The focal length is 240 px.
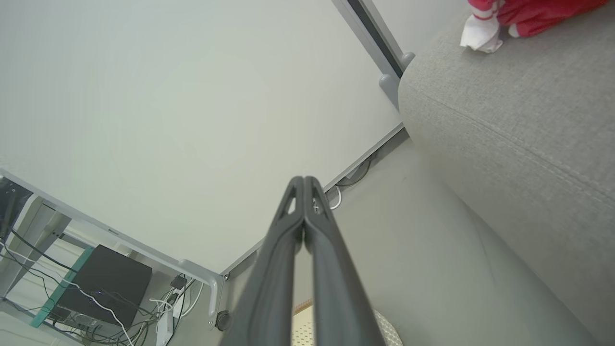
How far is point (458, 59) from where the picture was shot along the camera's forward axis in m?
0.29

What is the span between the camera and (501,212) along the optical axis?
247 millimetres

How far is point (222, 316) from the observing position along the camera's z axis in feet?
2.75

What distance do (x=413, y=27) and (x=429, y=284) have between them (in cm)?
63.1

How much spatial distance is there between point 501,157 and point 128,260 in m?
2.31

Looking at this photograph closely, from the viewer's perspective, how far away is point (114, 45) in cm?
52.6

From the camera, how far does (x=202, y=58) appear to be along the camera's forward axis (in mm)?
569

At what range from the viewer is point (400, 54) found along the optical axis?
2.106 ft

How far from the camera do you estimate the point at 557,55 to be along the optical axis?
186 mm

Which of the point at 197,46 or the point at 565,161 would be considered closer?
the point at 565,161

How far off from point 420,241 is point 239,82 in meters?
0.60

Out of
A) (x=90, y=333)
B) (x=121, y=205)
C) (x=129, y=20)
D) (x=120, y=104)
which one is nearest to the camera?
(x=129, y=20)

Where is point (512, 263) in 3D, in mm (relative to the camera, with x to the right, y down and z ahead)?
(373, 165, 407)

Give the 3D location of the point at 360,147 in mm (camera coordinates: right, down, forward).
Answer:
(177, -78, 761)

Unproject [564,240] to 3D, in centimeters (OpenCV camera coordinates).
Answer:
(19.8, 5.2, 16.8)

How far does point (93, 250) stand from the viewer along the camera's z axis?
5.049 ft

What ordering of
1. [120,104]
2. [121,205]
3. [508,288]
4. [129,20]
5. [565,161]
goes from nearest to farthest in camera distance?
[565,161]
[508,288]
[129,20]
[120,104]
[121,205]

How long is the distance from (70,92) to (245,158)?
1.504ft

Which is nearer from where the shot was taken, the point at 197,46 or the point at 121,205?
the point at 197,46

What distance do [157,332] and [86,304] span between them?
0.56 meters

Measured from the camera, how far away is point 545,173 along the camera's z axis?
0.567 feet

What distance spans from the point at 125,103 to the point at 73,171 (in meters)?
0.28

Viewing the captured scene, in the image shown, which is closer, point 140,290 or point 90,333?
point 90,333
